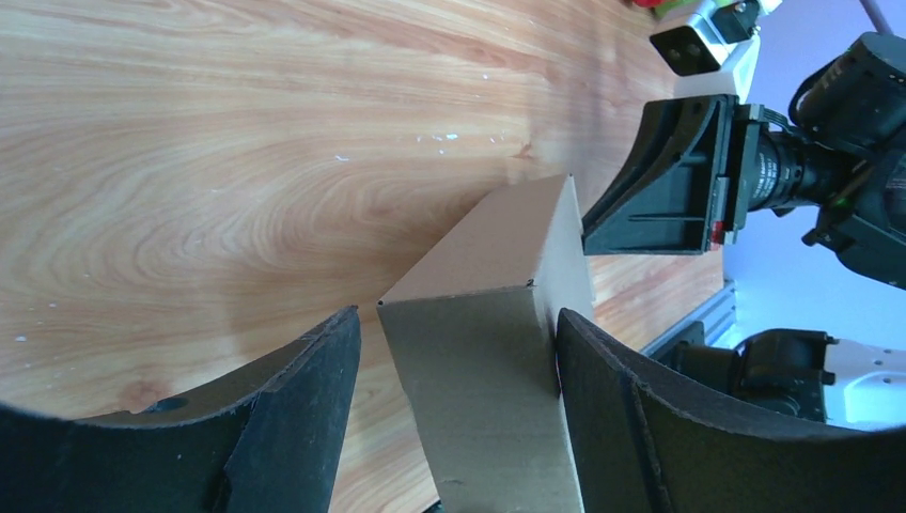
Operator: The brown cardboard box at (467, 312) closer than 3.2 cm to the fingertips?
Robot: yep
